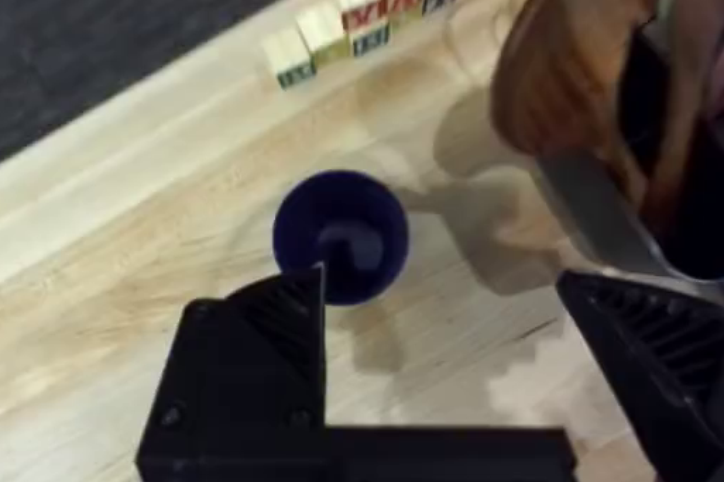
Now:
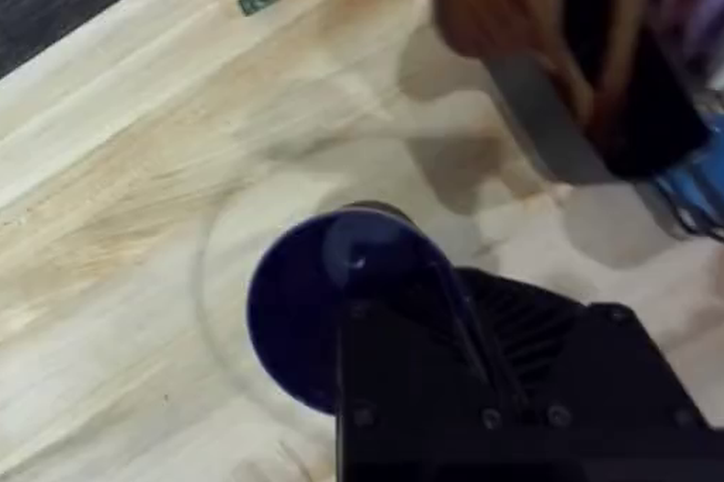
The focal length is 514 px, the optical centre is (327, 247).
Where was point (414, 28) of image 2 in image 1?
[450, 106]
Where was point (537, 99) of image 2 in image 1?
[585, 184]
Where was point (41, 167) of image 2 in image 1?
[72, 228]
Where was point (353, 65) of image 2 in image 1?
[390, 138]
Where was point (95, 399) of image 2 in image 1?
[107, 473]
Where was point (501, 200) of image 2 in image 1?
[541, 280]
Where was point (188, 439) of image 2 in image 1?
out of view
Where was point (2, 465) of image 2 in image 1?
out of view
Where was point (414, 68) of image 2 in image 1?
[451, 143]
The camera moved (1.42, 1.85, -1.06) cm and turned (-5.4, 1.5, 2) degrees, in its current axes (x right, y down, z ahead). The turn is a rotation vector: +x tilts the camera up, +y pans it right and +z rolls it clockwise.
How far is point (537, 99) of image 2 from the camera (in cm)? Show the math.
In image 1: (585, 184)
Lens distortion: small
Without the rotation = (585, 184) rotated by (5.4, -1.5, -2) degrees = (569, 126)
Parallax in x = 569 − 537 = 32 px
Pixels from centre = 569 − 327 = 242 px
Depth = (focal length × move right − pixels from centre × move ahead) / parallax = (514 × 1.42 − 242 × (-1.06)) / 32 = (729.88 − (-256.52)) / 32 = 986.4 / 32 = 30.8 cm
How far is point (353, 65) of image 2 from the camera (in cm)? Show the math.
In image 1: (390, 138)
Lens distortion: small
Without the rotation = (390, 138) rotated by (5.4, -1.5, -2) degrees = (373, 85)
Parallax in x = 373 − 353 = 20 px
Pixels from centre = 373 − 327 = 46 px
Depth = (focal length × move right − pixels from centre × move ahead) / parallax = (514 × 1.42 − 46 × (-1.06)) / 20 = (729.88 − (-48.76)) / 20 = 778.64 / 20 = 38.9 cm
